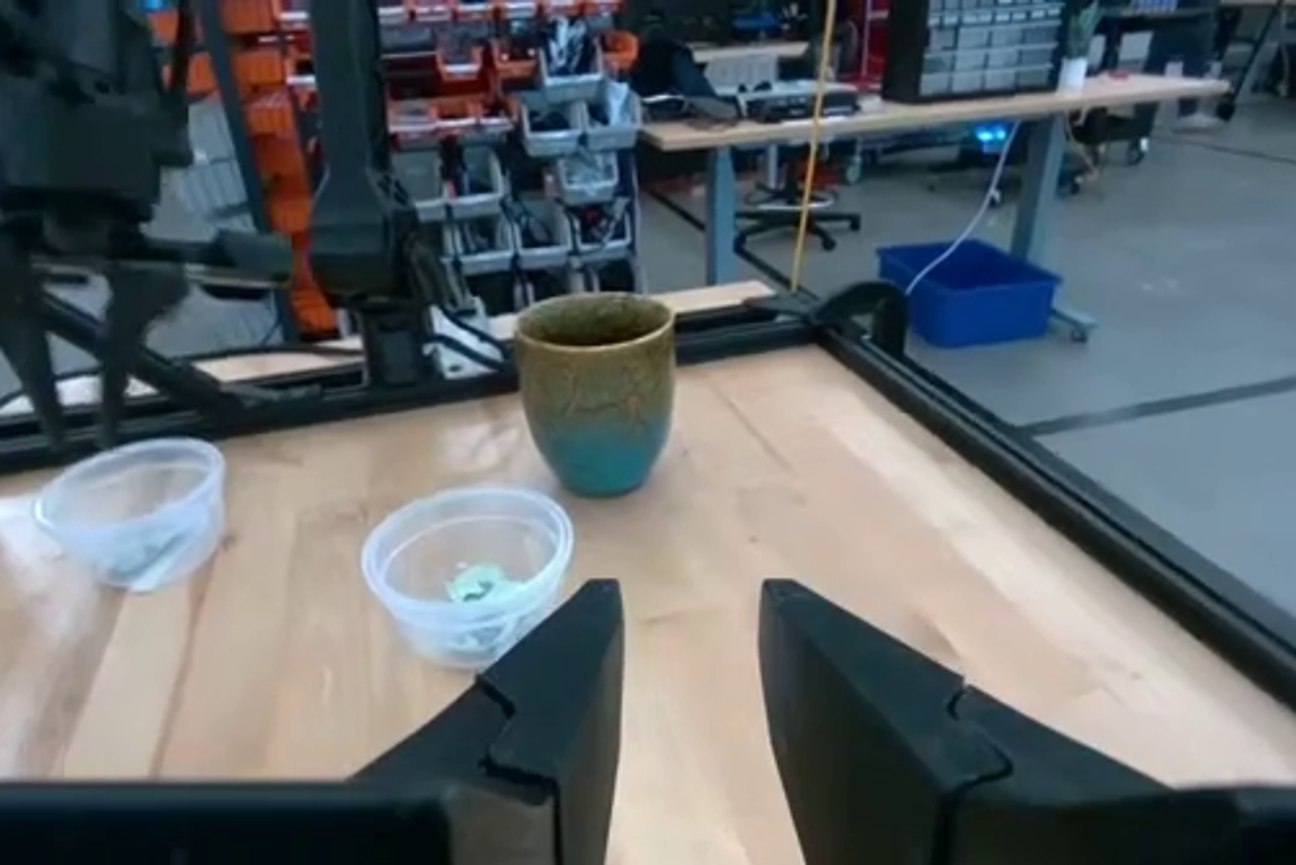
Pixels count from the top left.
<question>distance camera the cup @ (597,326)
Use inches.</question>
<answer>Somewhere near 21.7 in.</answer>
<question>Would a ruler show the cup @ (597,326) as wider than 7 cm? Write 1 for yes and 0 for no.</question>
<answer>1</answer>
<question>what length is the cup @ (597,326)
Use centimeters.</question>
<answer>Best guess, 13.3 cm.</answer>
